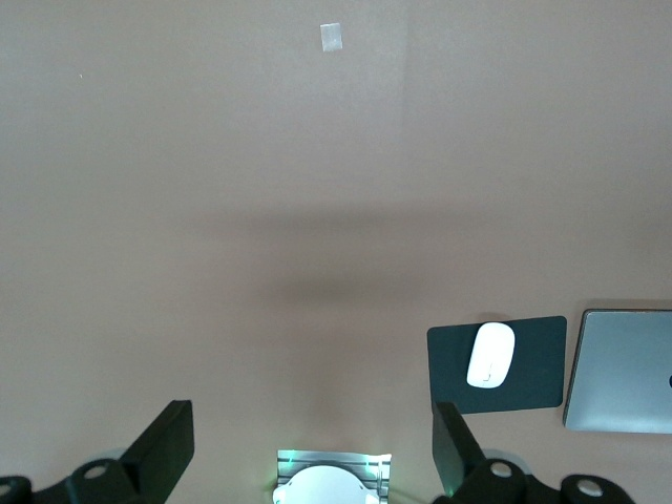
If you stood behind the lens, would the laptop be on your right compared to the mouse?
Yes.
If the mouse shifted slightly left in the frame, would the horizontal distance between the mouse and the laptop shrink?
No.
